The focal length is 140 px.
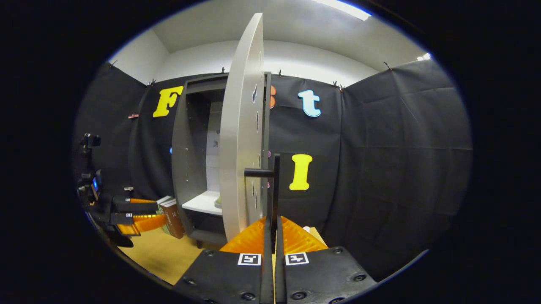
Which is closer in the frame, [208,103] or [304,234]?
[304,234]

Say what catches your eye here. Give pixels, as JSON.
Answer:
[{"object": "door", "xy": [239, 139]}]

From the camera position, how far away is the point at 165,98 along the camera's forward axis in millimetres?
716

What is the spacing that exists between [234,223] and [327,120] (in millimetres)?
1036

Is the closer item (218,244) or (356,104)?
(218,244)

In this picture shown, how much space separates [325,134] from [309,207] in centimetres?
64.6

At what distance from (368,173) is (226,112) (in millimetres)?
909

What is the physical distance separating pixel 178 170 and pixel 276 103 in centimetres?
79.0

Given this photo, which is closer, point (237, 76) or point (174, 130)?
point (237, 76)

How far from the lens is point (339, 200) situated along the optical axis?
907 millimetres

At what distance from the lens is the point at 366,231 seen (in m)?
0.59

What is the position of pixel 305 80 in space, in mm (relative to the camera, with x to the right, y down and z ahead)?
(282, -703, 938)

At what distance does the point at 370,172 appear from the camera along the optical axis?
2.248 ft

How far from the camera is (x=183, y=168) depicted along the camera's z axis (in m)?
0.44

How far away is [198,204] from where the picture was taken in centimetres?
43.1

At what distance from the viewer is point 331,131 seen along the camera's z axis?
0.95 metres

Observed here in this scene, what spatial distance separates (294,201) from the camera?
93.3 centimetres

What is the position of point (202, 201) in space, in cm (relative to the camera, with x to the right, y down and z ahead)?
(-27.3, 20.9, 46.3)
